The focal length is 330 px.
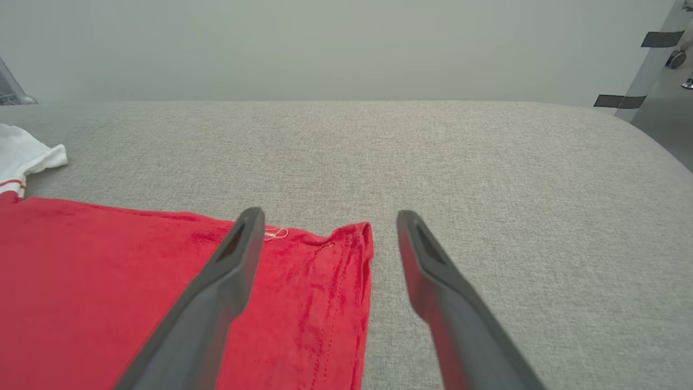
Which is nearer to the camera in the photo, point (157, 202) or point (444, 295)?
point (444, 295)

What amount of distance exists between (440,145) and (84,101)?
793mm

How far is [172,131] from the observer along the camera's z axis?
0.327 meters

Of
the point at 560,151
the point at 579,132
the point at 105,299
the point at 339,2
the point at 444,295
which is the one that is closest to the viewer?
the point at 444,295

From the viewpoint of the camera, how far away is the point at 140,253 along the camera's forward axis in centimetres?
20.7

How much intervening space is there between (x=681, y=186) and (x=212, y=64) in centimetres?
63.8

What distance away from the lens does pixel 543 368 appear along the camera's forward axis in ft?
0.556

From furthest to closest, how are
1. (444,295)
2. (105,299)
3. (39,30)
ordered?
(39,30)
(105,299)
(444,295)

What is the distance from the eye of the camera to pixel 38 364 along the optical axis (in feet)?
0.516

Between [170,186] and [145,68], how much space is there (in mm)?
488

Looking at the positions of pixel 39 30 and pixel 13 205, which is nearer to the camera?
pixel 13 205

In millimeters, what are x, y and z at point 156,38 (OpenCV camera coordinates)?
(-341, -282, 554)

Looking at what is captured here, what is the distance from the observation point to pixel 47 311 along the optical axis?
178 millimetres

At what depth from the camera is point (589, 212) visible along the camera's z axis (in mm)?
251

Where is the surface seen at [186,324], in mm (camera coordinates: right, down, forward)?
(-33, 26, 65)

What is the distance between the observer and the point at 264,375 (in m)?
0.160

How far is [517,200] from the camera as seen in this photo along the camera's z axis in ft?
0.839

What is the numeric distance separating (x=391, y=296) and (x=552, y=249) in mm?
112

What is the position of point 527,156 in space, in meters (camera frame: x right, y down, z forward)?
(0.157, -0.033, 0.300)

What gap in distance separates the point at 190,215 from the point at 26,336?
114 millimetres

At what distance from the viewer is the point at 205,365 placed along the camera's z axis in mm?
64

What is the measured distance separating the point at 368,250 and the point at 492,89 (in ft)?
1.486

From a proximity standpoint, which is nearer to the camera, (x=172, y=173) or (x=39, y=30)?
(x=172, y=173)
